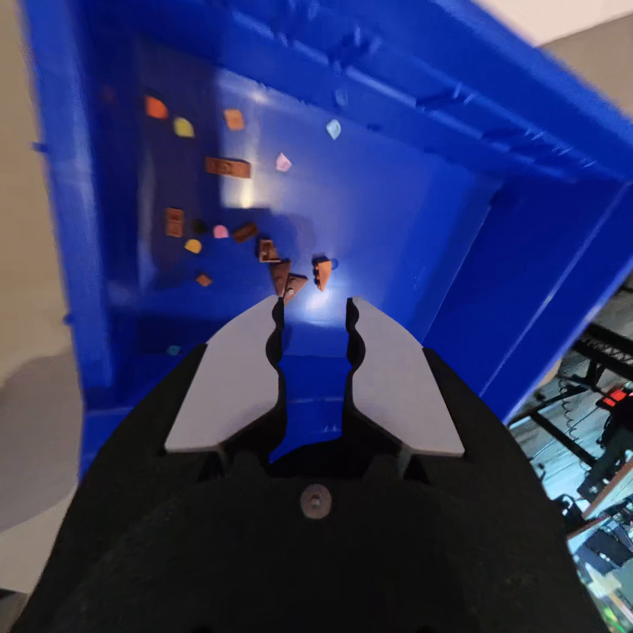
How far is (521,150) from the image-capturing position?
148 mm

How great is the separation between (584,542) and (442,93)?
4.969 meters

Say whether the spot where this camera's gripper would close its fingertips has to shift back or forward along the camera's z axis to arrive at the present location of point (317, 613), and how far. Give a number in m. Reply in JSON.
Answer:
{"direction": "back", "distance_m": 0.106}

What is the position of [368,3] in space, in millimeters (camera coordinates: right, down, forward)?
(15, -91, 77)

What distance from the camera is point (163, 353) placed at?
202 mm

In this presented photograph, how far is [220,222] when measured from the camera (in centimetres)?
17.0

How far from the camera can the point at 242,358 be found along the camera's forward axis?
87 millimetres

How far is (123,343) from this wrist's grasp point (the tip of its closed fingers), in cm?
12.2

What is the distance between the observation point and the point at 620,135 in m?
0.111

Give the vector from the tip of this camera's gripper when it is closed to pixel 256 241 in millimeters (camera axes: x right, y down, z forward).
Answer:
(-41, -43, 39)

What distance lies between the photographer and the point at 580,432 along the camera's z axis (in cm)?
311.5

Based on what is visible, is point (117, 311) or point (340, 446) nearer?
point (117, 311)

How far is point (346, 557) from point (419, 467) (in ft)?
0.086

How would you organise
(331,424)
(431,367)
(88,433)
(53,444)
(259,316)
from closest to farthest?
(431,367), (259,316), (88,433), (331,424), (53,444)

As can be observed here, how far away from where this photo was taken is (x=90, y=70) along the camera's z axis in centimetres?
9.6

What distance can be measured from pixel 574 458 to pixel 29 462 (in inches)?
206.38

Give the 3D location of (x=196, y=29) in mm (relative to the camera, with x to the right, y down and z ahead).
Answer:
(-49, -117, 108)

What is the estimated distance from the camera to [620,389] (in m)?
2.459

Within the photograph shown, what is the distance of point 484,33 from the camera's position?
0.078 metres

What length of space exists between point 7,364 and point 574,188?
15.54 inches

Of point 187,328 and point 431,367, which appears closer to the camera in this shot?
point 431,367

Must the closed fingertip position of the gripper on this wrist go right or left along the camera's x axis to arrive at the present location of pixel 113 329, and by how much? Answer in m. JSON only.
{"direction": "left", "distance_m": 0.110}

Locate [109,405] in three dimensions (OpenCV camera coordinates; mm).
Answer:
(-122, 53, 157)

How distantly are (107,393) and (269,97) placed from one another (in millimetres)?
190

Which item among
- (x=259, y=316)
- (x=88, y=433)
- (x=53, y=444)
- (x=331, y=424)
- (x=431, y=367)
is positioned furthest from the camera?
(x=53, y=444)

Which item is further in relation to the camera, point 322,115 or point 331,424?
point 331,424

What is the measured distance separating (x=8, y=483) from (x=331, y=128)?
0.371m
